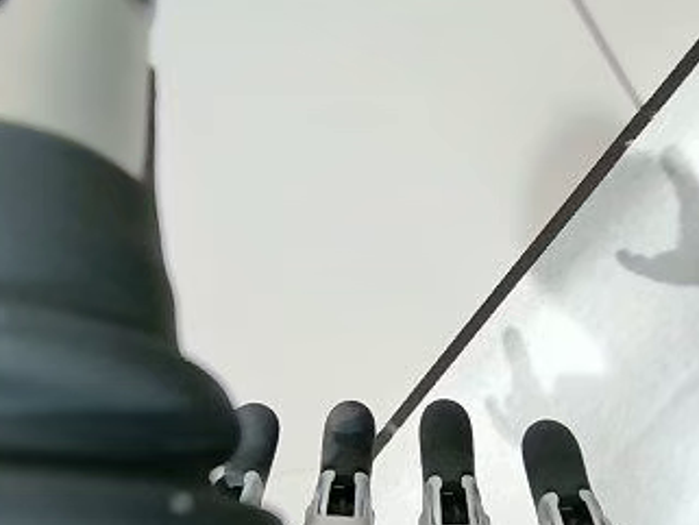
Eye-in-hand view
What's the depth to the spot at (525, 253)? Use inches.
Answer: 26.4 in.
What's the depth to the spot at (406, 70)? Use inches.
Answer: 14.5 in.
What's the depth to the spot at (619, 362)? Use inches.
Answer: 24.4 in.
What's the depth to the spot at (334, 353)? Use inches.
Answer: 20.3 in.
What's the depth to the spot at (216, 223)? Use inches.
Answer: 13.8 in.
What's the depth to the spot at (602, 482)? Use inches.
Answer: 24.3 in.
